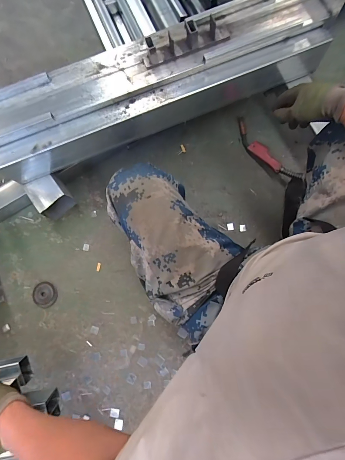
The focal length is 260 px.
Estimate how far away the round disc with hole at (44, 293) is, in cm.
96.6
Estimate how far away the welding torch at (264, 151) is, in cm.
95.4
